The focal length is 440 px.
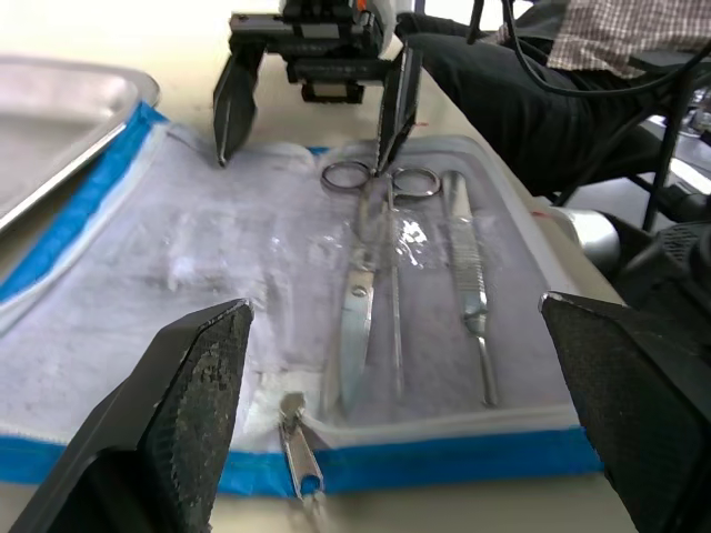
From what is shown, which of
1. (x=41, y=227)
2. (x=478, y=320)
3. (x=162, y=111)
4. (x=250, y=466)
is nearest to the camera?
(x=250, y=466)

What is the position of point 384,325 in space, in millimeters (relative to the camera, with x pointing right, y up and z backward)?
(9, -20, -141)

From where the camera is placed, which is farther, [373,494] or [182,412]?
[373,494]

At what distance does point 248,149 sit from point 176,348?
0.172 meters

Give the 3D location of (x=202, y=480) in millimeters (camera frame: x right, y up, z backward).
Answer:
(-24, -34, -68)

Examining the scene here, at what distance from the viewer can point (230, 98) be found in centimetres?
21.8

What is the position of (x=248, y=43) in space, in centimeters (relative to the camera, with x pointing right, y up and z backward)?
(-5.7, 11.6, -23.1)

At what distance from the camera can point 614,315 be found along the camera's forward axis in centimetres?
7.5

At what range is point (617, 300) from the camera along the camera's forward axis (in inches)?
6.08

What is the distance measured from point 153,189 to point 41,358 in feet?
0.299

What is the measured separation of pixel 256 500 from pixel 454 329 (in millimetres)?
75

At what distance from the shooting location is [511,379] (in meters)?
0.124

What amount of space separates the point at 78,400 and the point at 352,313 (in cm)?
8.1

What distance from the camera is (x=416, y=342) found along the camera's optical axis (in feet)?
0.446

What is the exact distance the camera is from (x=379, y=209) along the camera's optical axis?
0.612 feet

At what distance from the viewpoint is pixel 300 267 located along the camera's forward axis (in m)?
0.159

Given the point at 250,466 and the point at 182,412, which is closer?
the point at 182,412

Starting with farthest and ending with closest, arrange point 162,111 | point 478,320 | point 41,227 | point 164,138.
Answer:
point 162,111
point 164,138
point 41,227
point 478,320

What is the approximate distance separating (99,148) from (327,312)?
0.461ft

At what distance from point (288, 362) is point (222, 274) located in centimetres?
4.5

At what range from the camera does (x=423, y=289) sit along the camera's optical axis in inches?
6.00

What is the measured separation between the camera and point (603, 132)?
0.834 metres
